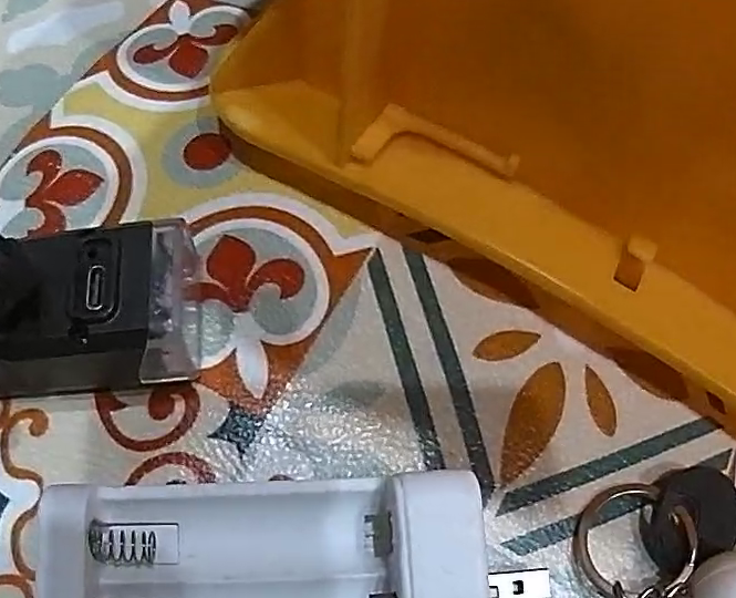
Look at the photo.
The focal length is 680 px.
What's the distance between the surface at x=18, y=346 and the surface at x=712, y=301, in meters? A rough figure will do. About 0.13 meters apart.
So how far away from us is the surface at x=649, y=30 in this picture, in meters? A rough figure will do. Maybe 0.09 meters.
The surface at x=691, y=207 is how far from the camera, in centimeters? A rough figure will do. Looks like 12 centimeters.
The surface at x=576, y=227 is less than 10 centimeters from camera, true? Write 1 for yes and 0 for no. 0
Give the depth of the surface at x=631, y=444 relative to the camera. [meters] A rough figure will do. It's 0.13 meters away.
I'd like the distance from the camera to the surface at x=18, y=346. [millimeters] 108 millimeters from the camera.
